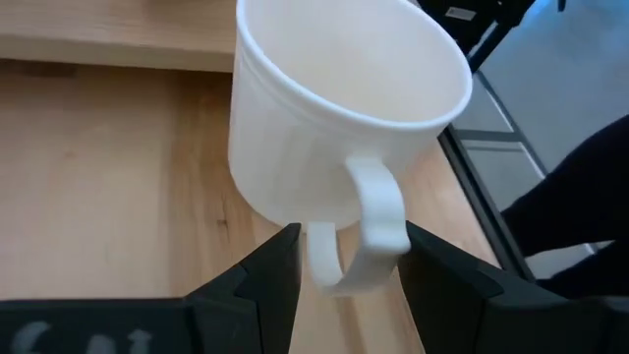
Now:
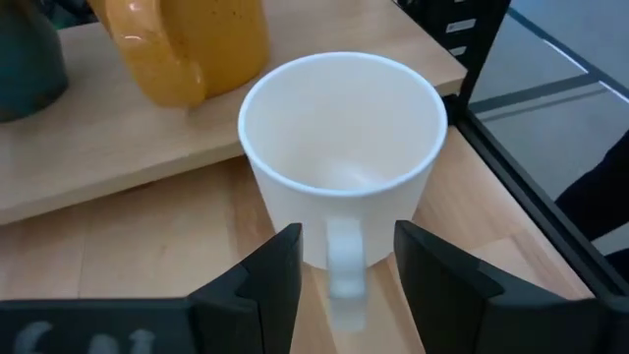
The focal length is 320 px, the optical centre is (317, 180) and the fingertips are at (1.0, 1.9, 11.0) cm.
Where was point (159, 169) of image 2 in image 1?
[92, 50]
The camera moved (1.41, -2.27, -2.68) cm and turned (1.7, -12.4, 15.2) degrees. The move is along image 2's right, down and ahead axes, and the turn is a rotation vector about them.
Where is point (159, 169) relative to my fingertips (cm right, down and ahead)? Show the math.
Same point in image 1: (92, 50)
Lens distortion: small
With the camera's turn undone = (92, 50) rotated by (-1.7, 12.4, -15.2) degrees = (163, 122)
Disparity in y = 122 - 169 = -47 px
Pixels from centre = 122 - 180 = -58 px
Depth = (focal length × move down - pixels from centre × move ahead) / disparity = (320 × (-2.27) - (-58) × (-2.68)) / (-47) = (-726.4 - 155.44) / (-47) = -881.84 / (-47) = 18.8 cm
Right of the camera = (x - centre x) × depth / focal length = (159 - 317) × 18.8 / 320 = -9.3 cm
Down from the camera = (y - centre y) × depth / focal length = (169 - 180) × 18.8 / 320 = -0.6 cm
Offset = (right, down, depth) - fingertips = (-9.3, -0.6, 18.8) - (1.0, 1.9, 11.0) = (-10.3, -2.5, 7.8) cm
Is that point where the fingertips would close? no
